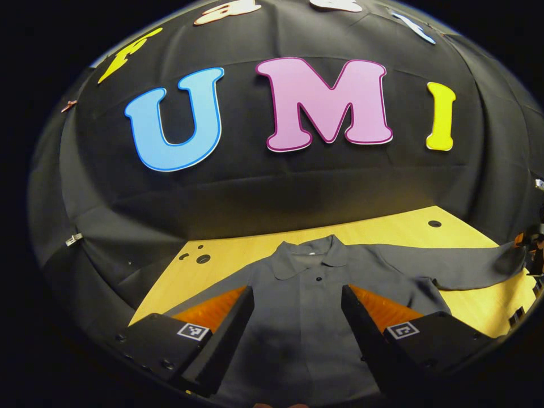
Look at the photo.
From the dark grey collared shirt at (302, 317) to the wooden table at (388, 232) it is 41.9 centimetres.
From point (263, 289) to point (205, 211) it is 35.8 centimetres.
From point (391, 214) to point (181, 191) it is 75.7 centimetres.
